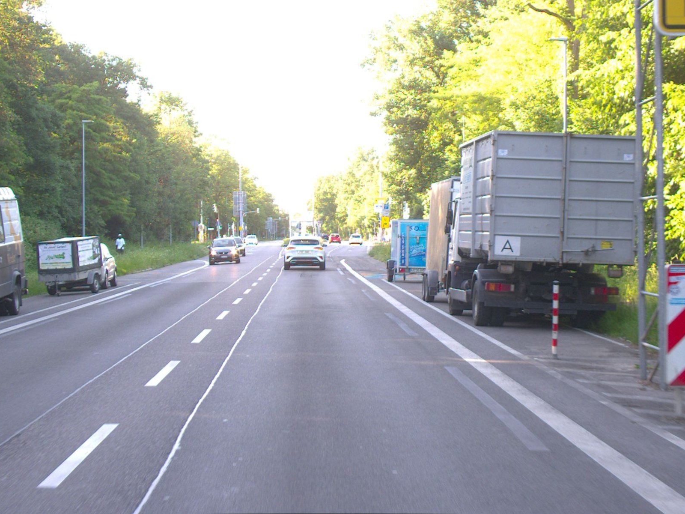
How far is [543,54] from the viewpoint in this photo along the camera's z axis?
75847 millimetres

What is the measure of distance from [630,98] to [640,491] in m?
31.2

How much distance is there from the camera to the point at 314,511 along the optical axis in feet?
26.5

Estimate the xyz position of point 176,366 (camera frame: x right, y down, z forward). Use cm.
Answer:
(-191, 125, 1685)

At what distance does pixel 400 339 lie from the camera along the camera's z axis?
21.0 meters

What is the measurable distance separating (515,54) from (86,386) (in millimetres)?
63609

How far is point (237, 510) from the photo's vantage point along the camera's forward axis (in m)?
8.12

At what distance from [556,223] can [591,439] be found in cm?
1236

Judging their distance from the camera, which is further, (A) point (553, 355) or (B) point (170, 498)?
(A) point (553, 355)

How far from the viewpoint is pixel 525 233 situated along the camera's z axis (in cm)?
2328

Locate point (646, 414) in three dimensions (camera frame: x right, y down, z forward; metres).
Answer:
(2.59, 1.33, 12.54)

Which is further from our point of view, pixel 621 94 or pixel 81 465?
pixel 621 94

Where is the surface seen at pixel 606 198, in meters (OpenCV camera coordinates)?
(4.17, -0.91, 23.26)

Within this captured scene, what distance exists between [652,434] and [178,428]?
3.71 meters

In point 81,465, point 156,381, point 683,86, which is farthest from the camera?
point 683,86

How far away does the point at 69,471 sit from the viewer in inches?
369

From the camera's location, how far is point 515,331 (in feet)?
77.8

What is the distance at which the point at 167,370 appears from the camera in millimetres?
16197

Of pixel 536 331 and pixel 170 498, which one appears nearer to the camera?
pixel 170 498

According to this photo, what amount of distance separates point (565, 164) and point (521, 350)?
456 cm

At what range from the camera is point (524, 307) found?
978 inches

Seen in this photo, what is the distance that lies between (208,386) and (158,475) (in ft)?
17.9

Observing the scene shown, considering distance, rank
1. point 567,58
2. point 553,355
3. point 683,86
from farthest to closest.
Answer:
1. point 567,58
2. point 683,86
3. point 553,355
